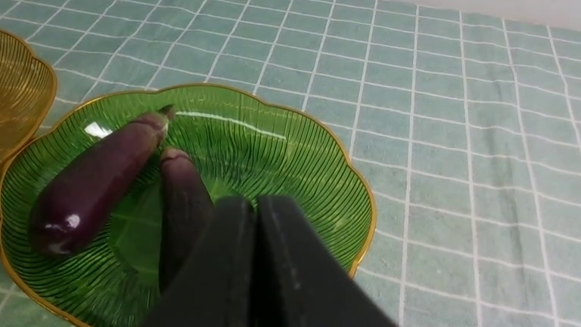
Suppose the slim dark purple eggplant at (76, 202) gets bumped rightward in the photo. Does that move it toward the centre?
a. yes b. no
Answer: a
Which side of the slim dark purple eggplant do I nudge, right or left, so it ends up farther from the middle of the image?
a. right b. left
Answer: a
